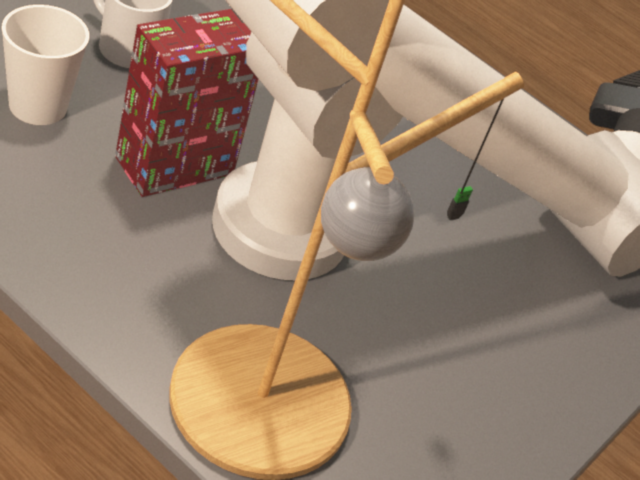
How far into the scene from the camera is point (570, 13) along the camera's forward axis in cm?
298.6

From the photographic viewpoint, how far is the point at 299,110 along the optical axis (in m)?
1.026

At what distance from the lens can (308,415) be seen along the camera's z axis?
1.041 meters

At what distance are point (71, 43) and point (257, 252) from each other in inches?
11.39

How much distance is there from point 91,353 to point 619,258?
0.531 meters

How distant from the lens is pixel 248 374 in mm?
1055

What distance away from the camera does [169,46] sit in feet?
3.597

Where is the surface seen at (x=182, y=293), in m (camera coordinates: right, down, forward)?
(-0.124, 0.048, 1.119)

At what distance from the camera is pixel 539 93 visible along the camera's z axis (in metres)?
2.725

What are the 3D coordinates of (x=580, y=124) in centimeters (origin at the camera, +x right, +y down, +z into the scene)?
(56.2, -24.9, 268.2)

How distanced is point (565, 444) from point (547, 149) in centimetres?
26.7

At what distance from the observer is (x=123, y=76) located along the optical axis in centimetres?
130.8

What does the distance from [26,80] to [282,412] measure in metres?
0.411

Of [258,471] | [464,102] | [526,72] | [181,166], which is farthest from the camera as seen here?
[526,72]

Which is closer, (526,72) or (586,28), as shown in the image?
(526,72)

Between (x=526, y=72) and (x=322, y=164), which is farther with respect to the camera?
(x=526, y=72)

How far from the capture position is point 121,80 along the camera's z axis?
1303mm

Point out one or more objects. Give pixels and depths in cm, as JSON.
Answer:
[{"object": "plug", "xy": [459, 204], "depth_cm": 97.9}, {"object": "ball", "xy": [367, 215], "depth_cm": 72.5}]
